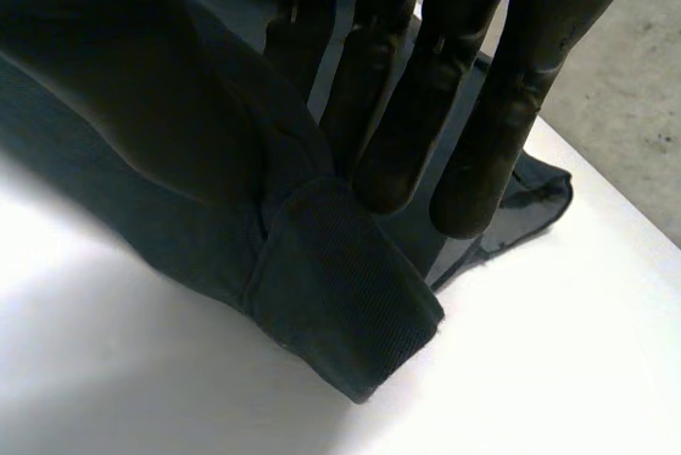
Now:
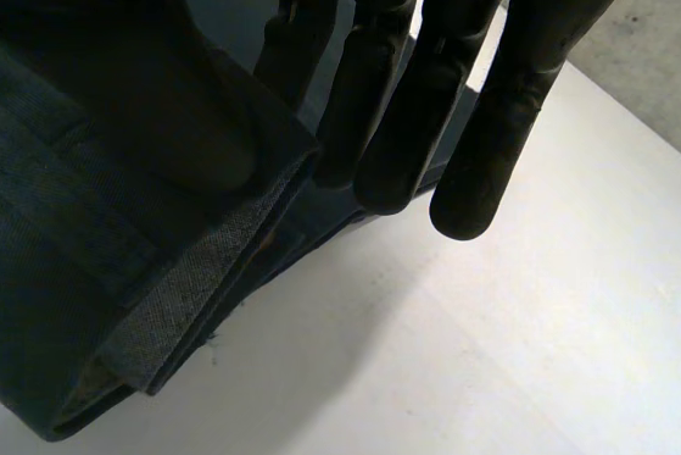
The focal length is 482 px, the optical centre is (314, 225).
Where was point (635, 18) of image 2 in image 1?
[668, 138]
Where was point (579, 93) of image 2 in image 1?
[604, 200]
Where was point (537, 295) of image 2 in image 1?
[522, 377]
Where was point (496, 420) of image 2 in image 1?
out of view
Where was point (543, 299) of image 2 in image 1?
[528, 383]
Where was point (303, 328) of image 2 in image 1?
[229, 341]
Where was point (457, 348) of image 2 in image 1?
[410, 408]
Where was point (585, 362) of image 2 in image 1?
out of view
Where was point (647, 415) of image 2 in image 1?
out of view
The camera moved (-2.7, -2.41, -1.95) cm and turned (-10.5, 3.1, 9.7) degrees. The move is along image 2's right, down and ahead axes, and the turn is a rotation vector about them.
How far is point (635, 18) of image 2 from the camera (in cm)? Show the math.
Same point in image 1: (668, 138)
Lens distortion: small
Without the rotation = (668, 138) rotated by (10.5, -3.1, -9.7) degrees = (622, -11)
Shift in y = -11 - 18 = -29 px
Pixels from centre = -11 - 225 = -236 px
Depth = (focal length × move down - pixels from centre × move ahead) / shift = (482 × (-2.41) - (-236) × (-1.95)) / (-29) = (-1161.62 - 460.2) / (-29) = -1621.82 / (-29) = 55.9 cm
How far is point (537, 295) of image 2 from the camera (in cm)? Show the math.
Same point in image 1: (522, 377)
Lens distortion: small
Without the rotation = (522, 377) rotated by (10.5, -3.1, -9.7) degrees = (500, 250)
Shift in y = 250 - 295 = -45 px
Pixels from centre = 250 - 225 = 25 px
Depth = (focal length × move down - pixels from centre × move ahead) / shift = (482 × (-2.41) - 25 × (-1.95)) / (-45) = (-1161.62 - (-48.75)) / (-45) = -1112.87 / (-45) = 24.7 cm
